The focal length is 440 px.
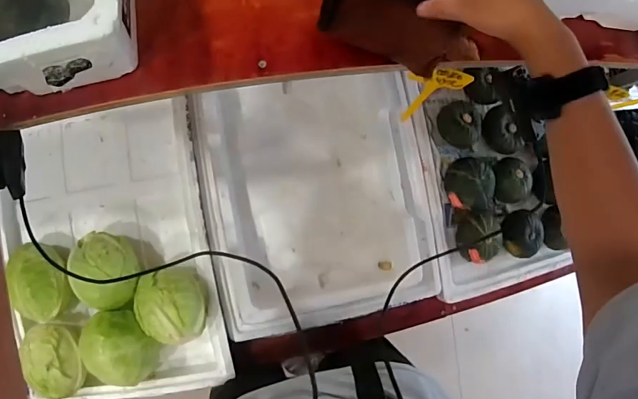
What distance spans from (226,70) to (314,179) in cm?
43.5

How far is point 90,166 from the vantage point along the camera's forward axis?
78.4cm

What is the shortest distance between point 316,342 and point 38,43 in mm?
780

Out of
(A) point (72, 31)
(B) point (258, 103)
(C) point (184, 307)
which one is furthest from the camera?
(B) point (258, 103)

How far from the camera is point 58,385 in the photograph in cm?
62.9

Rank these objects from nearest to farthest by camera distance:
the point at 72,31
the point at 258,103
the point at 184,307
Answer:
the point at 72,31 < the point at 184,307 < the point at 258,103

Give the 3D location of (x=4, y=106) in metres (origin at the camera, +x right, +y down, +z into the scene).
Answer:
(-0.340, -0.100, 0.375)

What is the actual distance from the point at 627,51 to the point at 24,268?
1.111m

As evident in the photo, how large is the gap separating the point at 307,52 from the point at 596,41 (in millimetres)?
459

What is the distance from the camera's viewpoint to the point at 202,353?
2.655ft

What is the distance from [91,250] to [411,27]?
0.606 m

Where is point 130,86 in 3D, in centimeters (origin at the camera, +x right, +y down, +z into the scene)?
(-19.4, -11.6, 41.2)

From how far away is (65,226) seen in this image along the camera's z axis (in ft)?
2.513

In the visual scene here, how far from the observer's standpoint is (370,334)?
915 mm

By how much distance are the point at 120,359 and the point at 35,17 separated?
1.822ft

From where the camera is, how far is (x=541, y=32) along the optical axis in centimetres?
31.0

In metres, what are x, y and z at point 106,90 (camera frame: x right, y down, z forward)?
(-0.220, -0.112, 0.404)

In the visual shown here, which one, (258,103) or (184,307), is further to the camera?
(258,103)

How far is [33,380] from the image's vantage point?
0.618 m

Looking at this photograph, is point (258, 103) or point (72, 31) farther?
point (258, 103)

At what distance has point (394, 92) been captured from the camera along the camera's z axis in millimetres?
883

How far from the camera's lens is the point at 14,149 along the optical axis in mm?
365

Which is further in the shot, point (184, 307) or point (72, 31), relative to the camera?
point (184, 307)
